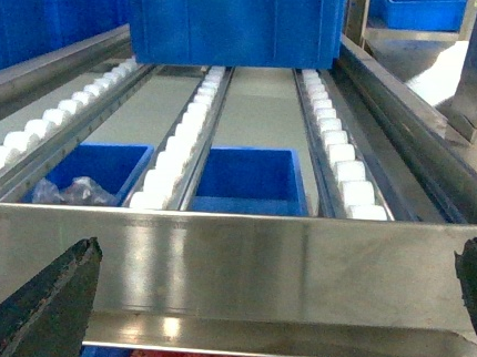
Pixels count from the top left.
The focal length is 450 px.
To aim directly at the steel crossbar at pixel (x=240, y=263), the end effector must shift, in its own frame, down.
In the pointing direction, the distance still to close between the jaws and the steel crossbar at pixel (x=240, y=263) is 0.102 m.
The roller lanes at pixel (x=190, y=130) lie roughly 0.361 m from the fingertips.
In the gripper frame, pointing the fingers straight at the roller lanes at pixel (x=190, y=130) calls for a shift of 0.061 m left and 0.140 m down.
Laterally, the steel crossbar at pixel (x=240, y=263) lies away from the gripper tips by 0.008 m left.
